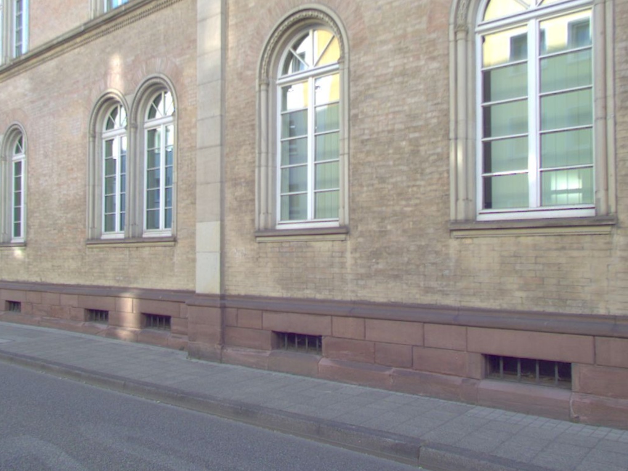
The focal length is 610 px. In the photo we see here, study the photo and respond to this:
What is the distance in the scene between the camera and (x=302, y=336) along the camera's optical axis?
7.95 metres

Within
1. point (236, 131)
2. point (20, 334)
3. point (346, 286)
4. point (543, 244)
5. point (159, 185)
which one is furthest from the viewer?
point (20, 334)

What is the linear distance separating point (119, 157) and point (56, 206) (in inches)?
84.2

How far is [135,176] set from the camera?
1082cm

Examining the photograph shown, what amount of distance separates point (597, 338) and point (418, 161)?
2.47m

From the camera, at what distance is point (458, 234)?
260 inches

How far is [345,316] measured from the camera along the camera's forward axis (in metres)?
7.33

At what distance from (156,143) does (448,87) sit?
248 inches

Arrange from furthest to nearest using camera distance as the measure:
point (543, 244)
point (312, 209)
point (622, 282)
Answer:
point (312, 209)
point (543, 244)
point (622, 282)

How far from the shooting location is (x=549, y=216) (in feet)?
20.5

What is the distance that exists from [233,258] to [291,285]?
114 cm

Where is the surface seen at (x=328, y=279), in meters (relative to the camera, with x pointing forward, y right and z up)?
(7.62, 0.17, -0.53)

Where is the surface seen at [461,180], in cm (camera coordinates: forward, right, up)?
(658, 152, 56)

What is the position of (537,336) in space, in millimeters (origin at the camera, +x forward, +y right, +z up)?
(5999, 2077, -926)

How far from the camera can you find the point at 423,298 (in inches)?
269

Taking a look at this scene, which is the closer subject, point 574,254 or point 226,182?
point 574,254

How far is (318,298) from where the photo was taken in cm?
770

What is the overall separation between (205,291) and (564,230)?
4.95 meters

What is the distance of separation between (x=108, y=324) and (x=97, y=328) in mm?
259

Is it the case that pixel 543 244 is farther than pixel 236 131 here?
No

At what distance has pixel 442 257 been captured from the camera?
22.0 feet

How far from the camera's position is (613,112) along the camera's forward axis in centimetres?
578

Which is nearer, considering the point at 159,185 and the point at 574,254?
the point at 574,254
